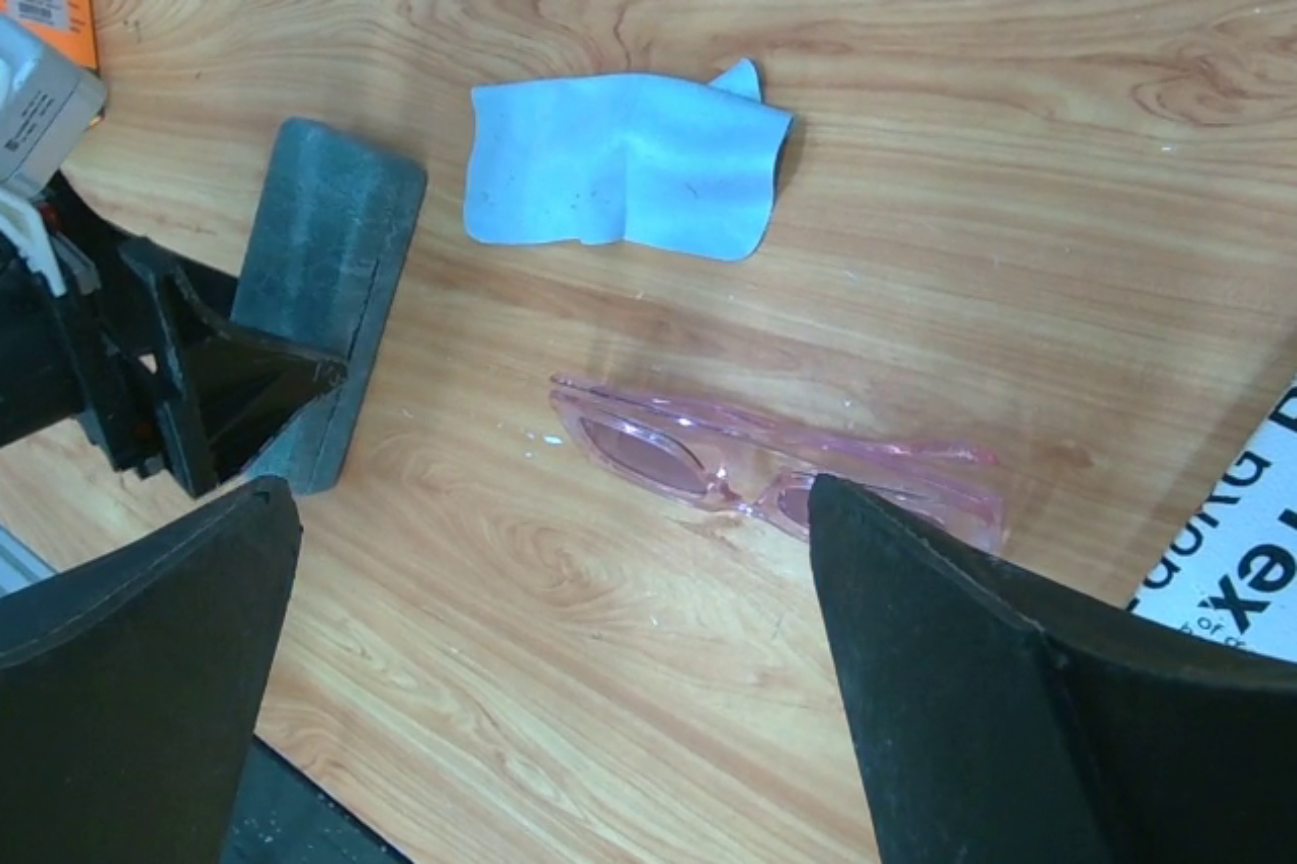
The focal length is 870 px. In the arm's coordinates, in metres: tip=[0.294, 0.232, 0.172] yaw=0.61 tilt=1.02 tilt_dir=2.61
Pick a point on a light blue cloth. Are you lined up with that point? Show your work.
Light blue cloth: pixel (624, 156)
Going straight down, the gripper lands at: (819, 452)
Offset right in the picture: about -0.063 m
Offset up in the picture: about 0.102 m
Picture right, in the arm's axes = (cos(yaw), sin(yaw)) = (cos(0.61), sin(0.61)) = (0.820, 0.573)
Picture up, in the arm's axes = (-sin(yaw), cos(yaw)) = (-0.573, 0.820)
Move = offset right * picture right + offset up * picture up = -0.063 * (0.820, 0.573) + 0.102 * (-0.573, 0.820) = (-0.110, 0.048) m
New position = tip + move = (0.294, 0.232) + (-0.110, 0.048) = (0.184, 0.280) m
Distance to move = sqrt((-0.110)^2 + 0.048^2) = 0.120 m
Lined up (within 0.02 m)? 0.120 >= 0.02, so no
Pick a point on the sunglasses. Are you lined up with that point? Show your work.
Sunglasses: pixel (775, 470)
Going straight down, the gripper lands at: (819, 452)
Offset right in the picture: about -0.013 m
Offset up in the picture: about -0.007 m
Picture right, in the arm's axes = (cos(yaw), sin(yaw)) = (cos(0.61), sin(0.61)) = (0.820, 0.573)
Picture up, in the arm's axes = (-sin(yaw), cos(yaw)) = (-0.573, 0.820)
Move = offset right * picture right + offset up * picture up = -0.013 * (0.820, 0.573) + (-0.007) * (-0.573, 0.820) = (-0.007, -0.013) m
New position = tip + move = (0.294, 0.232) + (-0.007, -0.013) = (0.287, 0.219) m
Distance to move = sqrt((-0.007)^2 + (-0.013)^2) = 0.015 m
Lined up (within 0.02 m)? 0.015 < 0.02, so yes
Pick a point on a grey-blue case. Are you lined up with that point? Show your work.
Grey-blue case: pixel (330, 268)
Going straight down, the gripper lands at: (819, 452)
Offset right in the picture: about -0.193 m
Offset up in the picture: about 0.074 m
Picture right, in the arm's axes = (cos(yaw), sin(yaw)) = (cos(0.61), sin(0.61)) = (0.820, 0.573)
Picture up, in the arm's axes = (-sin(yaw), cos(yaw)) = (-0.573, 0.820)
Move = offset right * picture right + offset up * picture up = -0.193 * (0.820, 0.573) + 0.074 * (-0.573, 0.820) = (-0.201, -0.050) m
New position = tip + move = (0.294, 0.232) + (-0.201, -0.050) = (0.093, 0.182) m
Distance to move = sqrt((-0.201)^2 + (-0.050)^2) = 0.207 m
Lined up (within 0.02 m)? 0.207 >= 0.02, so no
